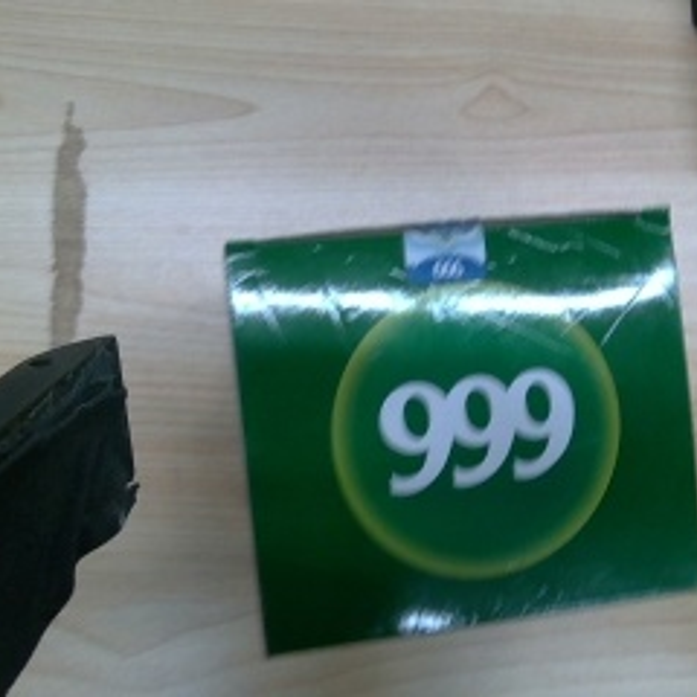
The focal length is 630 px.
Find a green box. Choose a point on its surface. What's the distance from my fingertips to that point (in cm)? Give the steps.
Where the fingertips would meet: pixel (428, 390), depth: about 11.4 cm
Green box: pixel (457, 349), depth: about 11.6 cm
Forward = object depth - fingertip depth = 11.6 - 11.4 = 0.2 cm
Right of the fingertips: about 0.5 cm
Down from the fingertips: about -0.7 cm
Distance = sqrt(forward^2 + right^2 + down^2) = sqrt(0.2^2 + 0.5^2 + (-0.7)^2) = 0.9 cm
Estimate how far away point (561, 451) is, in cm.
11.8
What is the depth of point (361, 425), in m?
0.11
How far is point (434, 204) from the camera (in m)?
0.19
